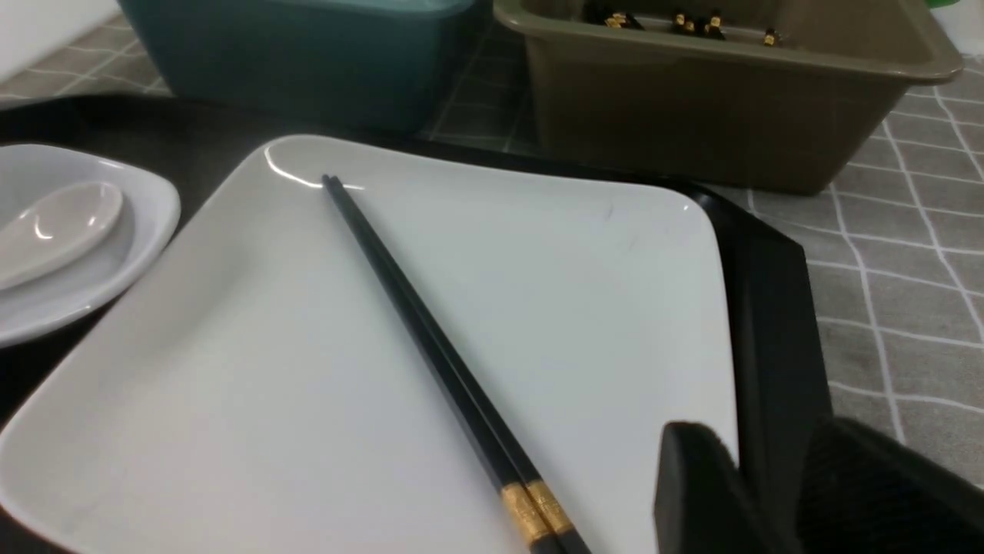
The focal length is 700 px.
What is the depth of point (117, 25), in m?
0.538
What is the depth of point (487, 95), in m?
0.484
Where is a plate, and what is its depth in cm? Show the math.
Location: (237, 428)
Opposite edges: (79, 345), (729, 345)
Apparent span = 729 − 79 = 650 px
True span ≈ 25.2 cm
Depth = focal length × true span / apparent span = 700 × 25.2 / 650 = 27.1 cm
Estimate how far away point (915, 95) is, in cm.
52.3
